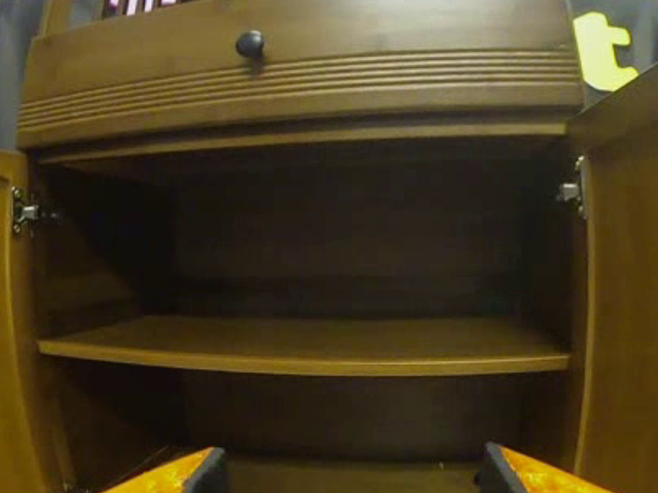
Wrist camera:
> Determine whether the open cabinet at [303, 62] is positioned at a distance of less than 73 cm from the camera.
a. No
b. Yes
b
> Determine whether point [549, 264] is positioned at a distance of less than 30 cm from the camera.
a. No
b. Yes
a
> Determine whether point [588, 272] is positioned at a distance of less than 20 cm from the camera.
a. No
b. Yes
a
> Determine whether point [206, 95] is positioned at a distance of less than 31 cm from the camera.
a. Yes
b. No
b
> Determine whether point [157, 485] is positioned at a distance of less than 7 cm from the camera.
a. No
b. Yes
a
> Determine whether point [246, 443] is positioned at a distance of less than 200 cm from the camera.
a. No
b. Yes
b
